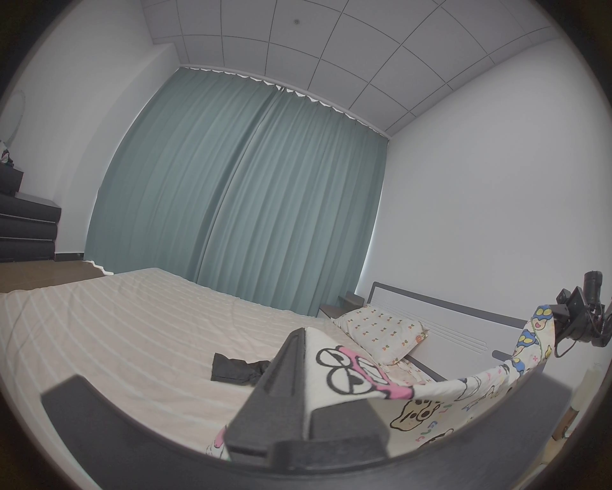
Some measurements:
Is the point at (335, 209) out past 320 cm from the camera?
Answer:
nope
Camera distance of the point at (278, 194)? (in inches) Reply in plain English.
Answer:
Seen from the camera, the point at (278, 194) lies at a depth of 63.7 in.
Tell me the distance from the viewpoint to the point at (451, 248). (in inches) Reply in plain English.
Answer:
In camera coordinates, the point at (451, 248) has a depth of 35.1 in.
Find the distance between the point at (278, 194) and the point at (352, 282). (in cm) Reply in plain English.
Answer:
distance from the point at (278, 194) to the point at (352, 282) is roughly 128.0 cm
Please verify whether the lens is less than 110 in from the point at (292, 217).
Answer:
yep
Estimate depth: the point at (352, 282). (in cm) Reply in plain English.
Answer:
In camera coordinates, the point at (352, 282) has a depth of 186.9 cm.
